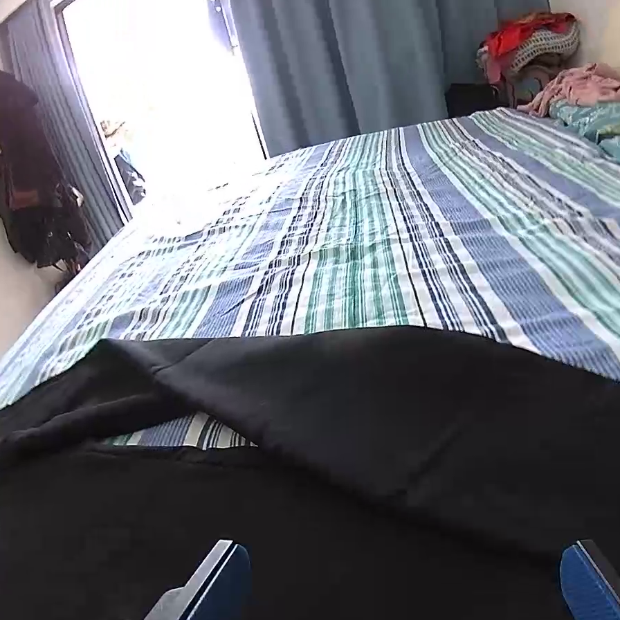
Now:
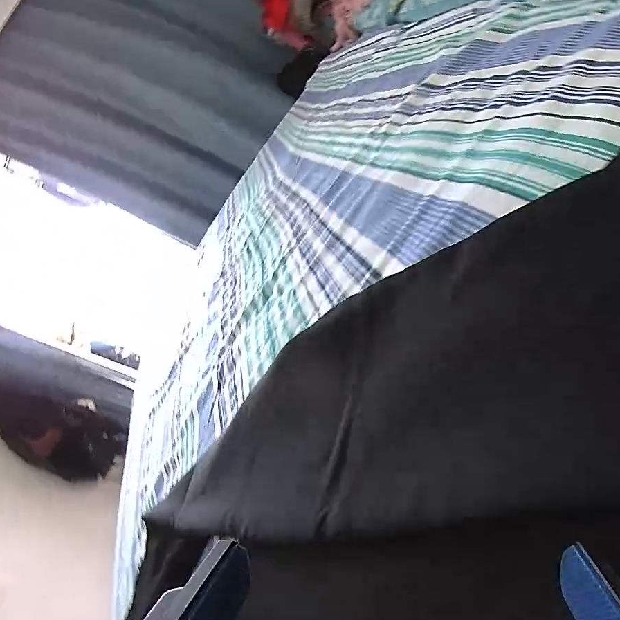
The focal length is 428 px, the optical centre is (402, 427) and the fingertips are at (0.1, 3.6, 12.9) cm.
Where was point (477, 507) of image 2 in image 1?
[541, 548]
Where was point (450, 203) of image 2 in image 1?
[595, 338]
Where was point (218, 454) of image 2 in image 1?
[256, 357]
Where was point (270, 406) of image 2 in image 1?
[357, 364]
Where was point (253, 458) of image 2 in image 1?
[311, 390]
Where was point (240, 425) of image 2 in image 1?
[303, 352]
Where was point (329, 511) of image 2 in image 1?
[410, 490]
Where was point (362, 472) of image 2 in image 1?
[458, 483]
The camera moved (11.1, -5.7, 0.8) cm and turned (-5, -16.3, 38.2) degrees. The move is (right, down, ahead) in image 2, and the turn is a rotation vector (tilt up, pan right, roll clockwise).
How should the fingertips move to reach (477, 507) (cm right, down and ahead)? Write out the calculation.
Same point in image 1: (541, 548)
Lens distortion: too large to triangulate
Depth ~ 14.3 cm
Right of the camera = (x - centre x) * depth / focal length = (477 - 402) * 14.3 / 428 = 2.5 cm
Down from the camera = (y - centre y) * depth / focal length = (507 - 427) * 14.3 / 428 = 2.7 cm
From the fingertips = (right, down, depth) - fingertips = (2.5, 2.7, 14.3) - (0.1, 3.6, 12.9) = (2.4, -0.9, 1.4) cm
Between the fingers? no
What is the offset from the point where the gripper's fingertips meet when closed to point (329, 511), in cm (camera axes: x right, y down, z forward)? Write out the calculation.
Same point in image 1: (410, 490)
Lens distortion: small
Without the rotation = (410, 490) rotated by (5, 16.3, -38.2) degrees = (554, 397)
Parallax in x = 554 - 329 = 225 px
Pixels from centre = 554 - 402 = 152 px
Depth = (focal length * move right - pixels from centre * move ahead) / parallax = (428 * 11.1 - 152 * 0.8) / 225 = (4750.8 - 121.6) / 225 = 4629.2 / 225 = 20.6 cm
Right of the camera = (x - centre x) * depth / focal length = (329 - 402) * 20.6 / 428 = -3.5 cm
Down from the camera = (y - centre y) * depth / focal length = (511 - 427) * 20.6 / 428 = 4.0 cm
From the fingertips = (right, down, depth) - fingertips = (-3.5, 4.0, 20.6) - (0.1, 3.6, 12.9) = (-3.6, 0.4, 7.7) cm
Between the fingers? no
